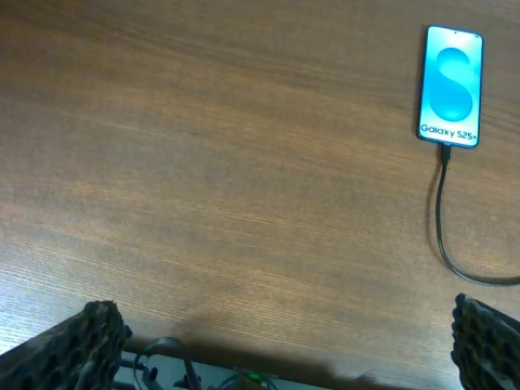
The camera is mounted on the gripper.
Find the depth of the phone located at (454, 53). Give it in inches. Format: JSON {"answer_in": 17.3}
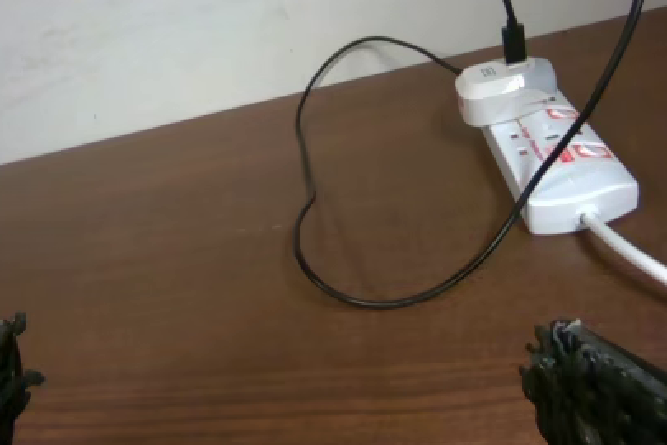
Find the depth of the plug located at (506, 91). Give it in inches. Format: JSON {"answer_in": 15.2}
